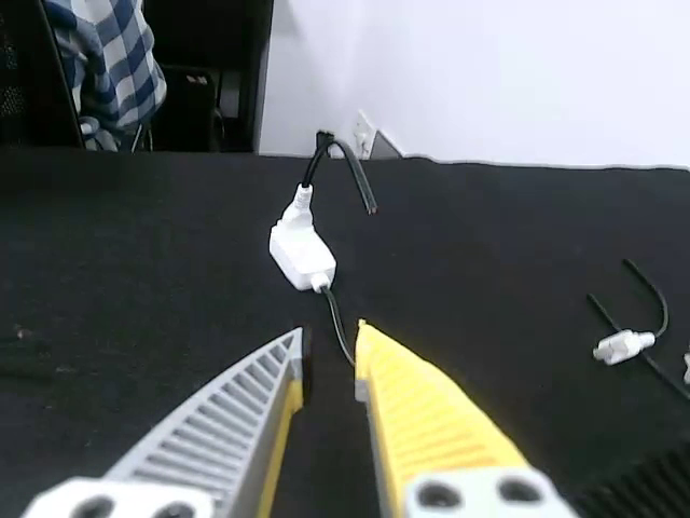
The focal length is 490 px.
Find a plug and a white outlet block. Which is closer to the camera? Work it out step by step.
Plug: pixel (621, 345), depth ~ 31.5 cm
White outlet block: pixel (364, 132), depth ~ 151.7 cm
Comparison: 31.5 < 151.7
Closer: plug
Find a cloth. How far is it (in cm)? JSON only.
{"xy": [115, 80], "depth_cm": 55.8}
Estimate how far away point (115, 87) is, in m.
0.564
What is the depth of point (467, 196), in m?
0.469
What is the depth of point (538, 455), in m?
0.255
